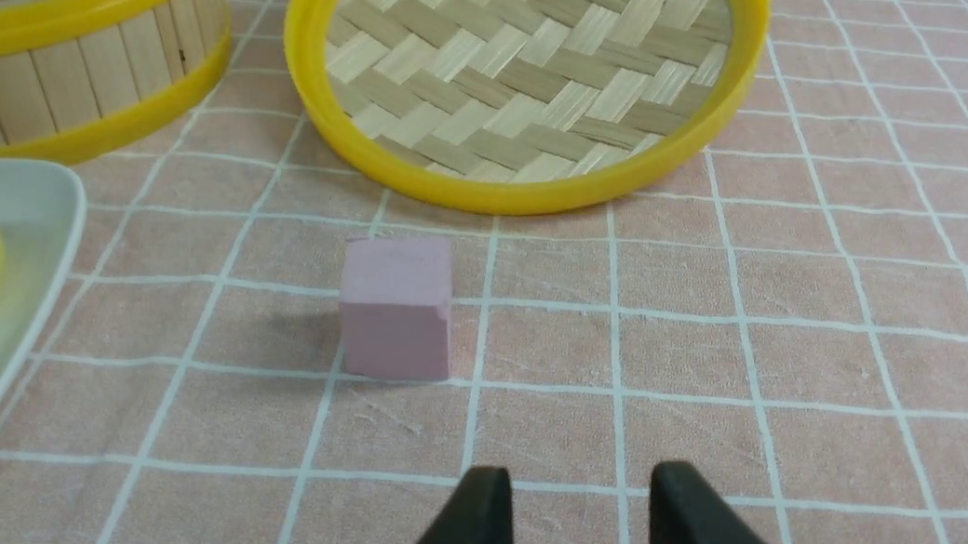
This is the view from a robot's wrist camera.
How wide is the pink cube, for grasping purposes?
0.034 m
How far is it from the pink cube at (397, 273) over to the steamer basket at (83, 41)?
0.179 m
Compute the depth of the white plate in camera coordinates.
0.310 m
Estimate, in the real 3D scene, the distance from the shallow woven lid at (521, 67) to the white plate at (29, 192).
0.215 m
